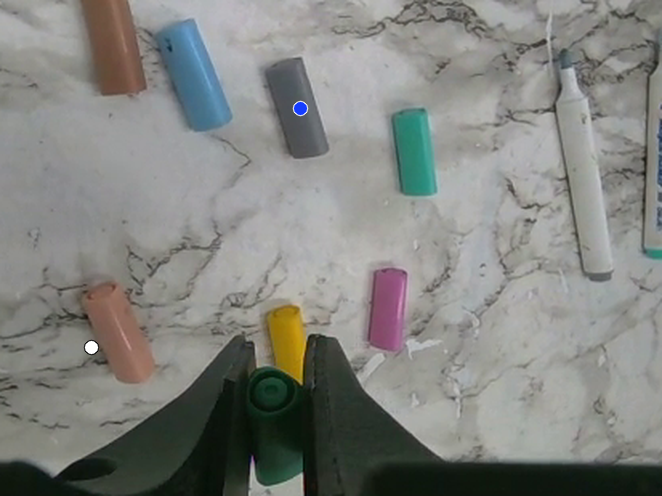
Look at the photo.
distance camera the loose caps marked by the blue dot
Roughly 8 in.
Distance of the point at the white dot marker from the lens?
The camera is 8 in from the point at the white dot marker.
